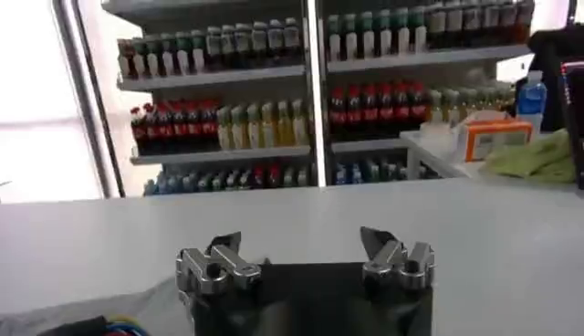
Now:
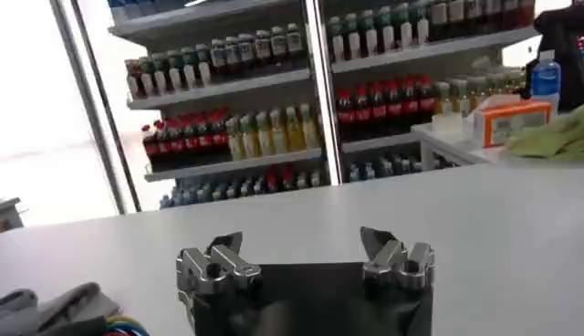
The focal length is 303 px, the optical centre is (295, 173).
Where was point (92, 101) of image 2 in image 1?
[83, 81]
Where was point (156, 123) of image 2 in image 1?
[146, 106]
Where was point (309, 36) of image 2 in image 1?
[307, 32]
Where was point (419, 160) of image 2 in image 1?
[405, 166]
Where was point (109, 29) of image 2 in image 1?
[103, 6]
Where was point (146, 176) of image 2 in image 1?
[132, 159]
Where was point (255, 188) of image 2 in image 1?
[242, 180]
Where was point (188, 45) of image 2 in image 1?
[183, 29]
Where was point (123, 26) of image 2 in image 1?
[118, 3]
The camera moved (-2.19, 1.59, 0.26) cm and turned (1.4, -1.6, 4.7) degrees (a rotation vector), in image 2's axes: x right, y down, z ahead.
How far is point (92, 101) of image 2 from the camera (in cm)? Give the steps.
Same point in image 1: (83, 81)
Lens distortion: small
With the camera's turn undone = (83, 81) rotated by (-1.4, 1.6, -4.7) degrees = (90, 108)
Disparity in y = 108 - 101 = 7 px, too small to triangulate
Depth by eye ~ 207.9 cm
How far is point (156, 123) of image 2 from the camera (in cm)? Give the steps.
Same point in image 1: (146, 106)
Lens distortion: small
With the camera's turn undone = (146, 106) rotated by (-1.4, 1.6, -4.7) degrees = (152, 126)
Disparity in x = 152 - 156 = -4 px, too small to triangulate
Depth by eye ~ 153.2 cm
